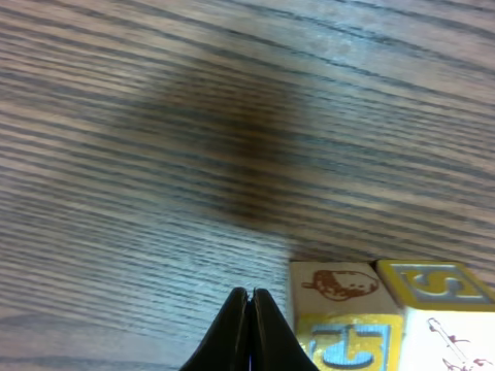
camera to the yellow-faced block at x=349, y=318 distance pls
Answer: around 9.1 cm
Relative to my gripper, is the yellow-faced block at x=349, y=318 on the left or the right?
Answer: right
